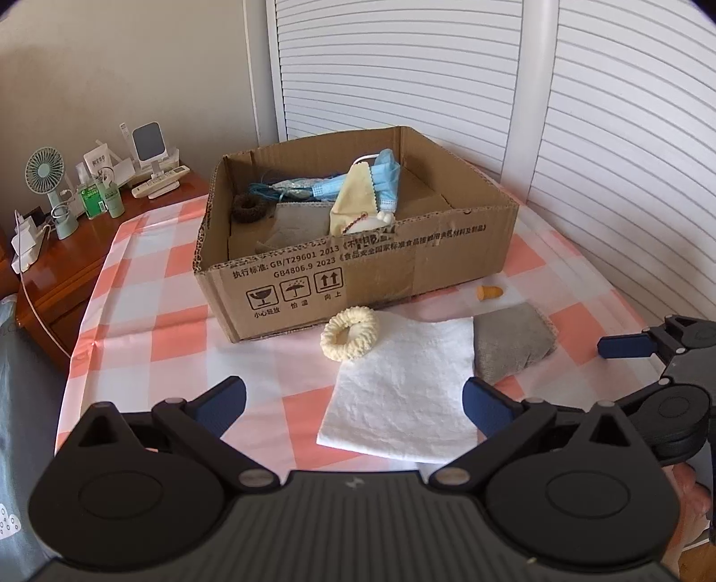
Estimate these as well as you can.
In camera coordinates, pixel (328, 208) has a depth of 12.6 inches.
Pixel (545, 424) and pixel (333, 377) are 6.6 inches apart.
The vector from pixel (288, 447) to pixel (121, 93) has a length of 35.8 inches.
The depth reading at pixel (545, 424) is 3.0 inches.
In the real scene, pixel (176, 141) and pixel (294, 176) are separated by 24.3 inches, point to point.
